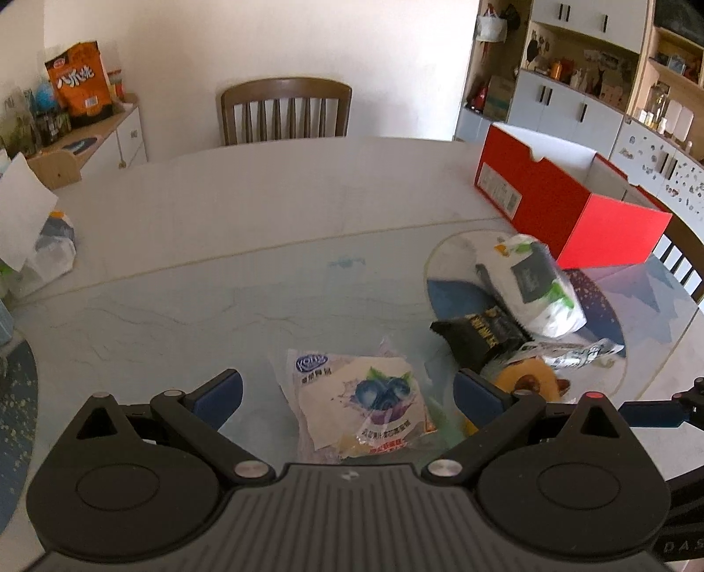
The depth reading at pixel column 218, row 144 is 1009 mm.
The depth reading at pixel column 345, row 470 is 60 mm.
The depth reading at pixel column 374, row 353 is 233 mm.
